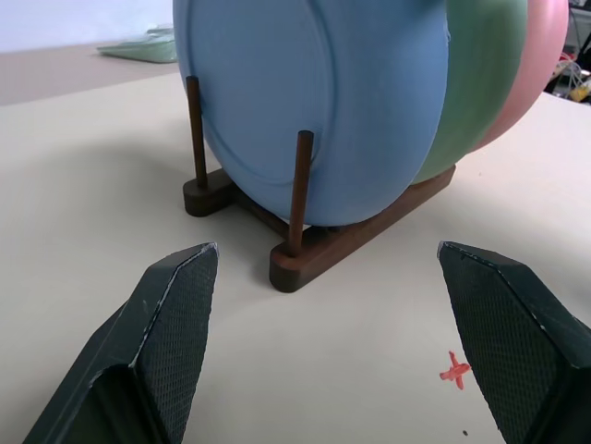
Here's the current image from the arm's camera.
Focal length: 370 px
The wooden dish rack located at [314, 253] sits 22 cm from the camera.
The point at [416, 107] sits 15 cm from the camera.
The blue plate located at [305, 103] sits 17 cm from the camera.
The point at [370, 54] sits 14 cm from the camera.
The point at [330, 52] sits 14 cm from the camera.
